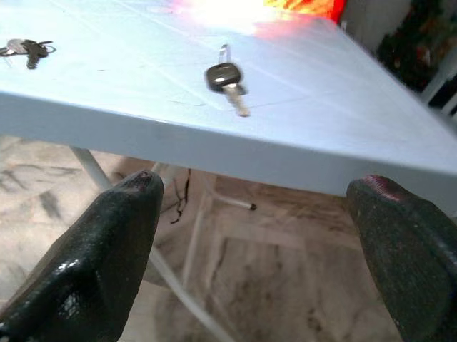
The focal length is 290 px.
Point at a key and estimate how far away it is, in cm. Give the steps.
Location: (224, 76)
Endpoints: (214, 91), (241, 77)
Size in pixels = √((241 − 214)² + (91 − 77)²) = 30 px
True size ≈ 3.0 cm
Depth = focal length × true size ÷ size in pixels = 290 × 3.0 ÷ 30 = 29.0 cm
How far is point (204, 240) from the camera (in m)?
1.023
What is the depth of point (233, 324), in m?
0.825
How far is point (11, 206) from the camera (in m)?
1.023
